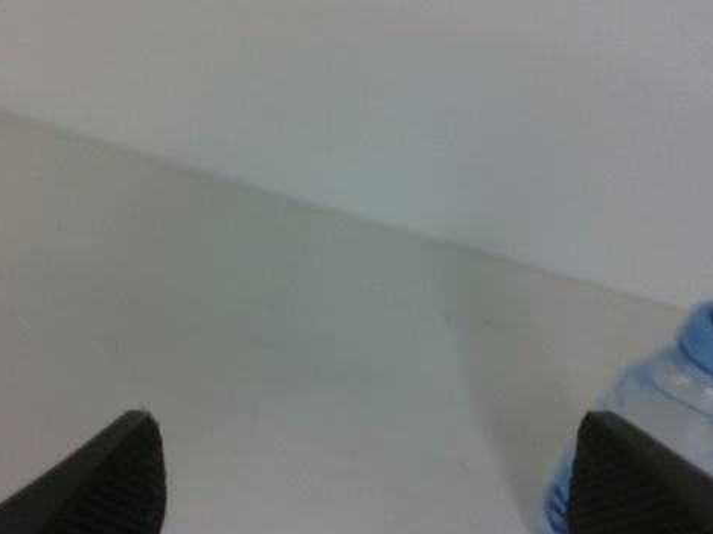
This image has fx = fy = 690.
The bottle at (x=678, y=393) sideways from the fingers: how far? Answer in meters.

Something like 0.134 meters right.

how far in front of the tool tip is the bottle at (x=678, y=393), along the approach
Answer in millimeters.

151 millimeters more.

